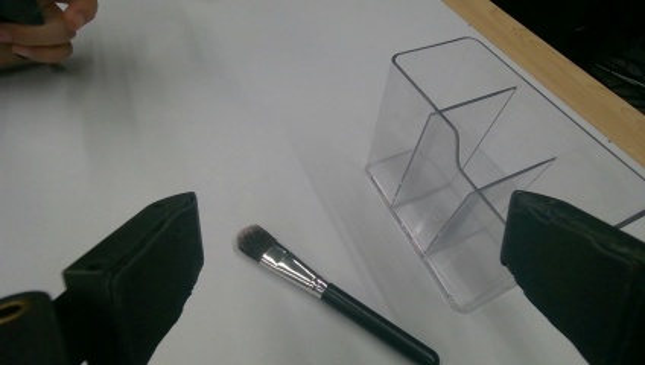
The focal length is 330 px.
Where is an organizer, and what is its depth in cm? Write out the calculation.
Location: (475, 140)
Edges: (398, 222), (568, 115)
Apparent size = √((568 - 398)² + (222 - 115)²) = 201 px
True size ≈ 11.8 cm
Distance from the camera = focal length · true size / apparent size = 330 · 11.8 / 201 = 19.4 cm
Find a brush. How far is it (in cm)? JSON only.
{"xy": [259, 245], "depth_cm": 21.6}
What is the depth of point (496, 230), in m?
0.150
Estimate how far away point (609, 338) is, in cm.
6.2
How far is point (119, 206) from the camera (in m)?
0.239
